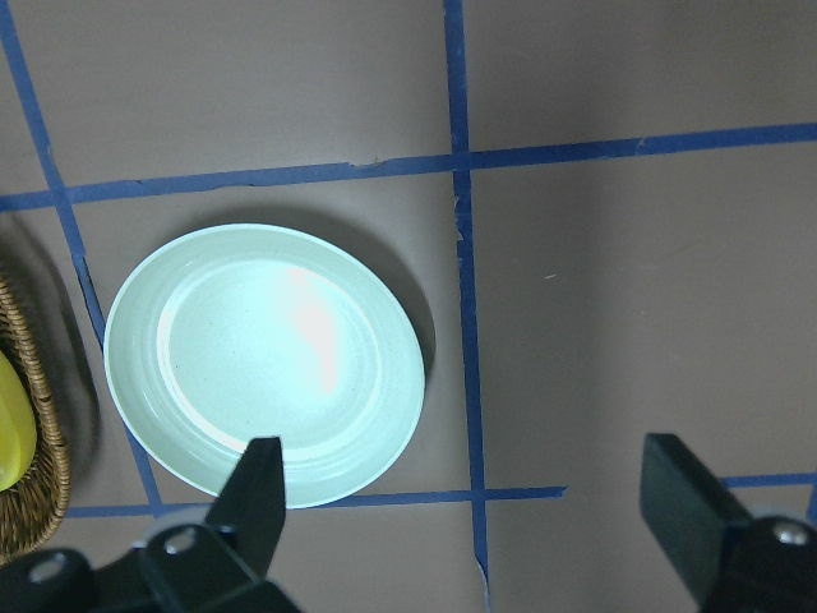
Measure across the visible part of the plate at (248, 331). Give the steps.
Real size ~ 19.5 cm
Opposite edges: (104, 335), (423, 391)
Apparent size = sqrt((423 - 104)**2 + (391 - 335)**2) = 324 px
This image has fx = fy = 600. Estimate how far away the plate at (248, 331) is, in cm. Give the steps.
Depth = focal length * real size / apparent size = 600 * 19.5 / 324 = 36.1 cm
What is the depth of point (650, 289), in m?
0.361
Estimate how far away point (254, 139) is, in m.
0.335
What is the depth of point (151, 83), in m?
0.326
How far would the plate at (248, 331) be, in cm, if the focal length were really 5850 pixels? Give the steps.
Depth = focal length * real size / apparent size = 5850 * 19.5 / 324 = 352.1 cm
